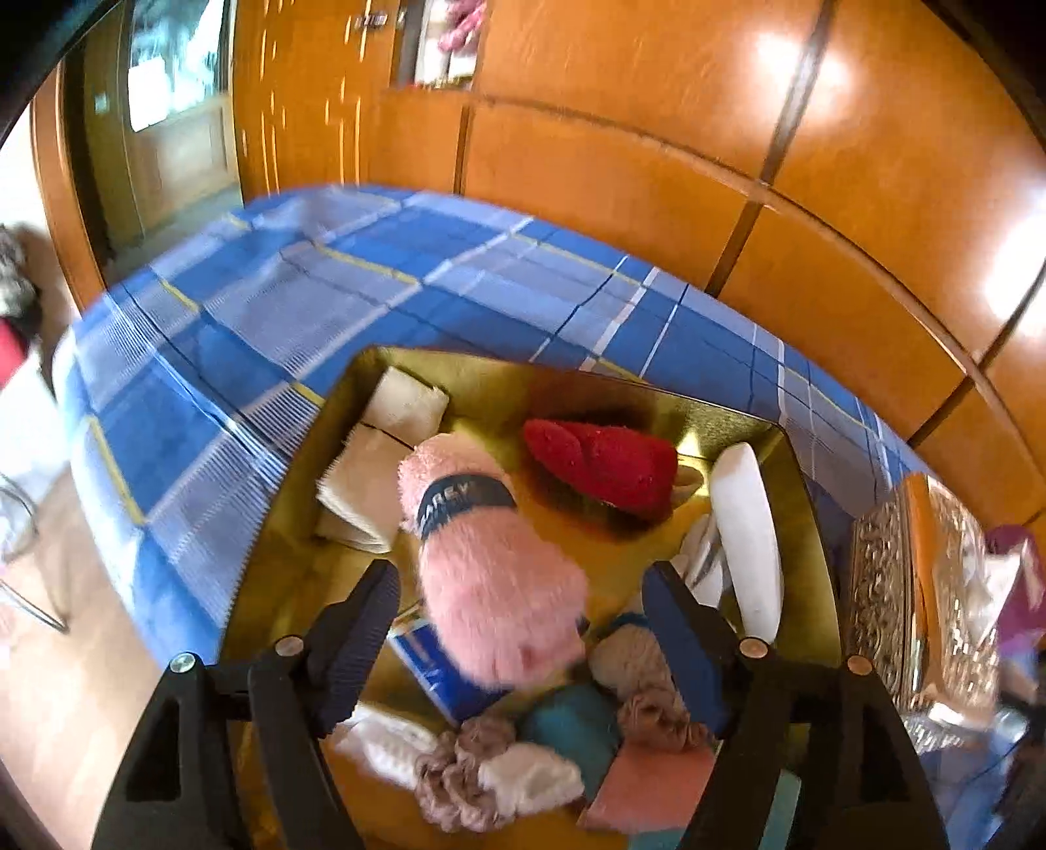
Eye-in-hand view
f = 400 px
Can the hand, opened 8.3 centimetres, get around the red cloth near (622, 467)? Return a boolean.
true

Looking at this picture, how long is the red cloth near (622, 467)? Give it in cm. Roughly is fine. Say it as you would aloud.
nine centimetres

Width of the pink towel near (503, 592) please. Give it in cm. Roughly is fine. Say it as you would aloud.
five centimetres

Need to know the nearer one: the pink towel near (503, 592) or the gold tray near (295, 573).
the pink towel

Estimate depth: the teal cloth near (572, 721). Give it in cm. Roughly is fine. Say it as you would aloud.
thirteen centimetres

Depth of the red cloth near (622, 467) from the viewer? Give it in cm. Roughly is fine. Say it as you would aloud.
twenty-one centimetres

